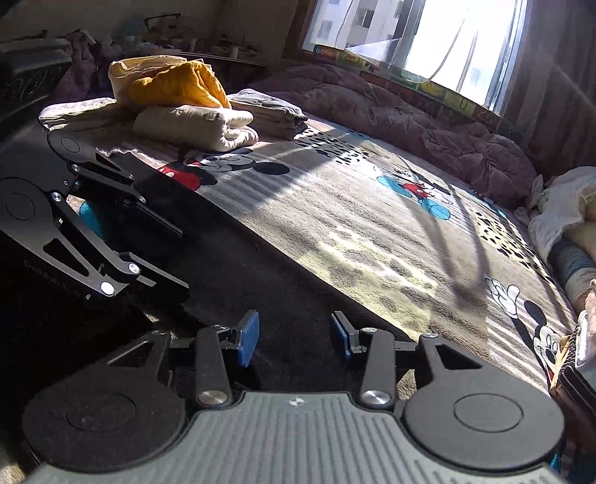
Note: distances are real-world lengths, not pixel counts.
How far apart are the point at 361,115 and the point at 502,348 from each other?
3.940ft

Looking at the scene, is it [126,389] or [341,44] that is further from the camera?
[341,44]

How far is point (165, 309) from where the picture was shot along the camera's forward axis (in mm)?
170

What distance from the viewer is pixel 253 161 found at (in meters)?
0.437

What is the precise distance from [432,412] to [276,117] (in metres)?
0.664

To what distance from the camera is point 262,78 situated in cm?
160.8

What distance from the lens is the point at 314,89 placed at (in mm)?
1257

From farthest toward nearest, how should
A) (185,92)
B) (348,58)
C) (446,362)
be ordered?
(348,58) > (185,92) > (446,362)

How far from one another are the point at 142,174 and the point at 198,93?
254 millimetres

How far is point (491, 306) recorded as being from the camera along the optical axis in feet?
0.928

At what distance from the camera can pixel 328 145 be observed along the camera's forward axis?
2.332 ft

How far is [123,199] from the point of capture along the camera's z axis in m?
0.179

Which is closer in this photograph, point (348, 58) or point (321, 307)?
point (321, 307)

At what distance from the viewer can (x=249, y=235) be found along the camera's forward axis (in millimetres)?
255

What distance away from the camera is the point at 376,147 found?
2.997 feet

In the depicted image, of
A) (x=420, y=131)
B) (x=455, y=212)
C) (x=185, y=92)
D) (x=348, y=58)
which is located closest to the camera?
(x=185, y=92)

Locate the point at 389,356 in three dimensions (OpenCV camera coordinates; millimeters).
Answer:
(29, 32, 78)

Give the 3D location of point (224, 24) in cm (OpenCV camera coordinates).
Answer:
(-54.5, -175.5, 155.1)

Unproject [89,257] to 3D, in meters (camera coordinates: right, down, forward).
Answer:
(-0.115, 0.004, 0.125)

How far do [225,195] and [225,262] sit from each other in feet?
0.430

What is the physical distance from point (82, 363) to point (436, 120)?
5.385 ft

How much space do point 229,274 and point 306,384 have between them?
10.2cm

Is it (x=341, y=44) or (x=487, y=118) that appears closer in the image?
(x=487, y=118)
